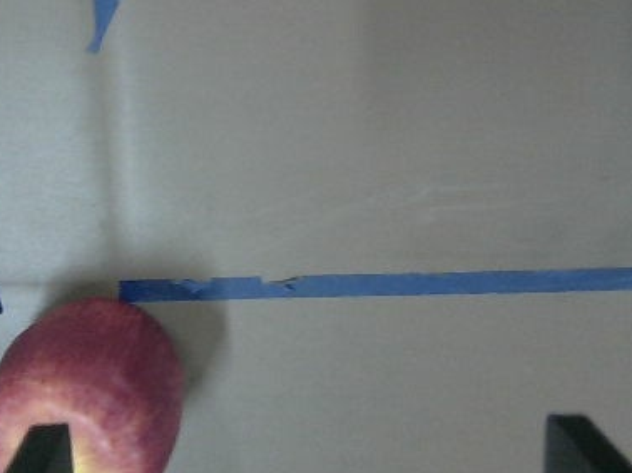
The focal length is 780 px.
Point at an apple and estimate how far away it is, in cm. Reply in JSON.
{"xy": [96, 366], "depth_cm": 27.0}
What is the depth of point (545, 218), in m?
0.308
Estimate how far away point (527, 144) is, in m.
0.300
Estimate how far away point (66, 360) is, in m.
0.269
